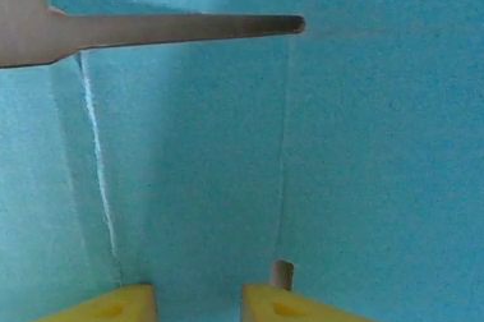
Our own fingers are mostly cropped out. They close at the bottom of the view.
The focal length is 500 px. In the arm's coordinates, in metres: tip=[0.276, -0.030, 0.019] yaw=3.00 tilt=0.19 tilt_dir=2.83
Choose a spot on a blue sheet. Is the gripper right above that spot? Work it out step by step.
Blue sheet: at (406, 69)
Spot straight below the gripper: (198, 311)
Error right in the picture ≈ 0.030 m
Error up in the picture ≈ 0.048 m
Picture right, in the arm's axes = (cos(yaw), sin(yaw)) = (cos(3.00), sin(3.00)) = (-0.990, 0.141)
Picture up, in the arm's axes = (-sin(yaw), cos(yaw)) = (-0.141, -0.990)
Move = error right * picture right + error up * picture up = 0.030 * (-0.990, 0.141) + 0.048 * (-0.141, -0.990) = (-0.036, -0.043) m
Goal = tip + move = (0.276, -0.030) + (-0.036, -0.043) = (0.240, -0.073) m
Length of the move = sqrt((-0.036)^2 + (-0.043)^2) = 0.056 m
Lined up (within 0.02 m)? 0.056 >= 0.02, so no
